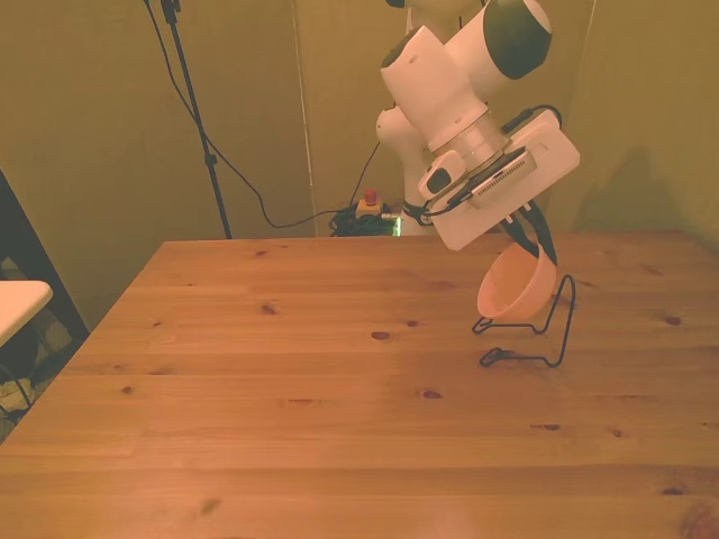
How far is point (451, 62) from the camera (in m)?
0.522
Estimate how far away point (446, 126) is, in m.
0.531
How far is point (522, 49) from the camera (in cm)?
52.0
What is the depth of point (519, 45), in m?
0.517
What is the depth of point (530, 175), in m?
0.558
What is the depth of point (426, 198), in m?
0.564
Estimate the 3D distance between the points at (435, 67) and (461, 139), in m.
0.087
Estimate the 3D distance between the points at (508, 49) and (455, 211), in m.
0.198
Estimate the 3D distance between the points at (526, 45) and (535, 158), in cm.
13.1
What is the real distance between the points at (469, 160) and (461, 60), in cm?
13.4
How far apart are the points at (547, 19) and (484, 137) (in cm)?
15.9
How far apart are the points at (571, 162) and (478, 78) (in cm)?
15.7
